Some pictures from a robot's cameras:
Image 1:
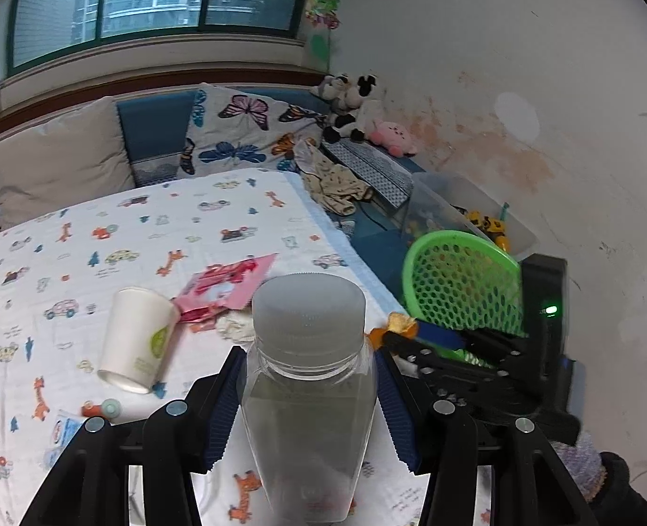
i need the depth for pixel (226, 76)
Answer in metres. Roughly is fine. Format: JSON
{"value_m": 1.19}
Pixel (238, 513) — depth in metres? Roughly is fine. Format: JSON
{"value_m": 0.16}
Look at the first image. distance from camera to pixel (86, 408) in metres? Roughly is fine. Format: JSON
{"value_m": 0.18}
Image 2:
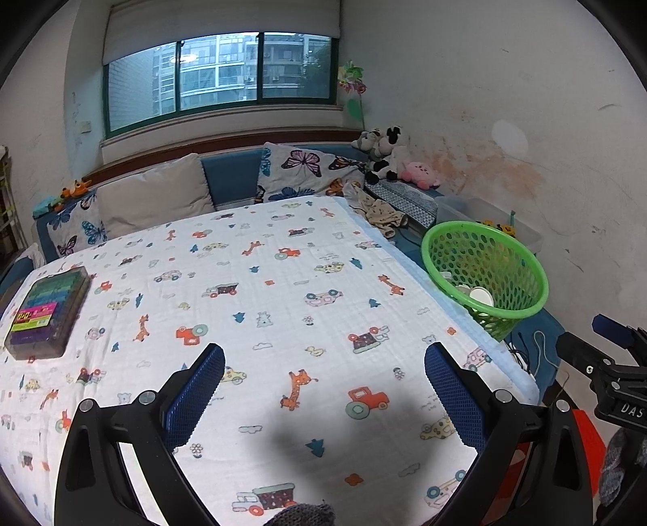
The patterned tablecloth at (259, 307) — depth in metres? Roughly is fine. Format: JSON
{"value_m": 0.33}
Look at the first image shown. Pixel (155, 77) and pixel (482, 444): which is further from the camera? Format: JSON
{"value": "pixel (155, 77)"}
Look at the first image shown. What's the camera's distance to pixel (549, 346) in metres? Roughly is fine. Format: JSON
{"value_m": 0.12}
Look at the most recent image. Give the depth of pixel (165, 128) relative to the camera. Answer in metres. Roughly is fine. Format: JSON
{"value_m": 1.36}
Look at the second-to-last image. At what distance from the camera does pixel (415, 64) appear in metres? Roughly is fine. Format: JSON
{"value_m": 1.03}
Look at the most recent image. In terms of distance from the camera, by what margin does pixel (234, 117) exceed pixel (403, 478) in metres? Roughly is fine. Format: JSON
{"value_m": 1.40}
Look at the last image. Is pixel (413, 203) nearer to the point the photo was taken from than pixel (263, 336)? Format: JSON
{"value": false}
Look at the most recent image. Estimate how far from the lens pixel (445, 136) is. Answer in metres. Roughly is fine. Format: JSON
{"value_m": 1.04}
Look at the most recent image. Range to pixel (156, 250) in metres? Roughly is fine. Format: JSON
{"value_m": 0.44}
